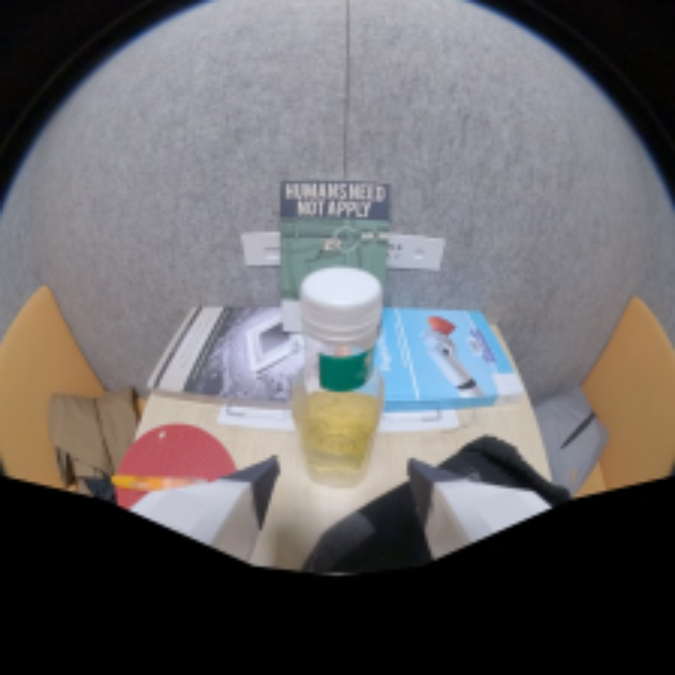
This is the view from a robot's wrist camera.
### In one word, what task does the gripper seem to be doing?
Grasping

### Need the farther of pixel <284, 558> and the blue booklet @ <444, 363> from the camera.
blue booklet @ <444, 363>

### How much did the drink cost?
I can't tell what the drink cost from the photo.

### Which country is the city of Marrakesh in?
Morocco

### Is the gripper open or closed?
The gripper is open, with a wide gap between its two fingers.

